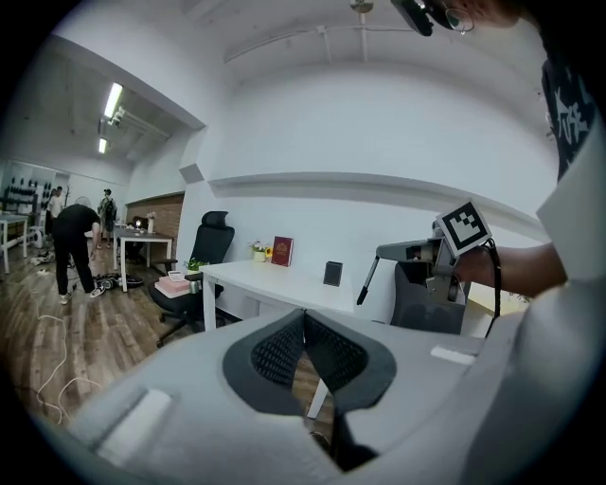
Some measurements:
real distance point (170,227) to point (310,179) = 230.3cm
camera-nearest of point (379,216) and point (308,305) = Point (308,305)
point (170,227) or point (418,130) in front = Point (418,130)
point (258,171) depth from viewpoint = 111.5cm
